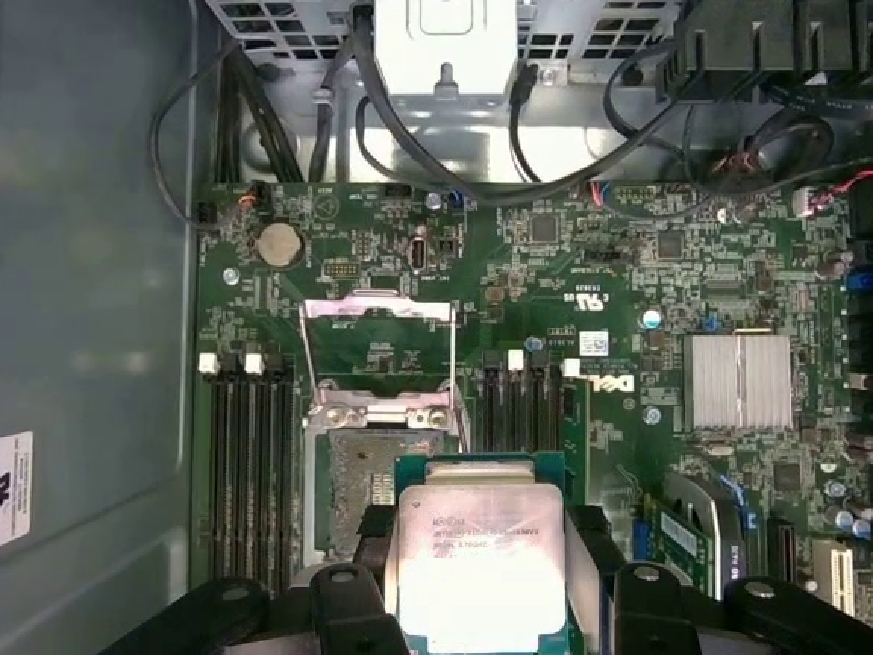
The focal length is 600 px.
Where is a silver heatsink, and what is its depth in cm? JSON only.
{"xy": [737, 373], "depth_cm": 26.5}
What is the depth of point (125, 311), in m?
0.225
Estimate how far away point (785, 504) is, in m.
0.270
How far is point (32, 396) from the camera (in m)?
0.176
